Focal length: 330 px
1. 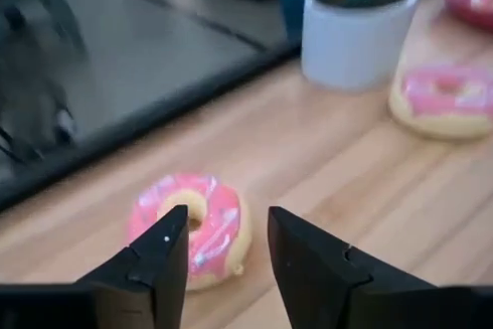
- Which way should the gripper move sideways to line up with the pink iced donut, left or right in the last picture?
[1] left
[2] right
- [2] right
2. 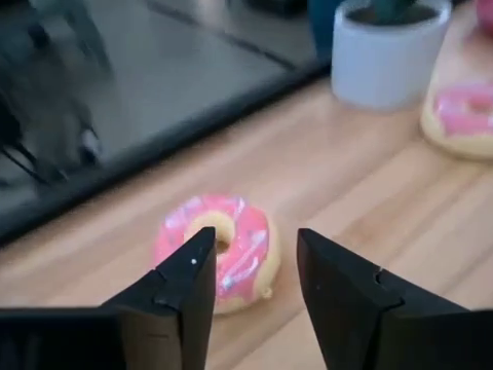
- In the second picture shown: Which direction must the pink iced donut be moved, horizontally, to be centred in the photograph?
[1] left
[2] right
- [1] left
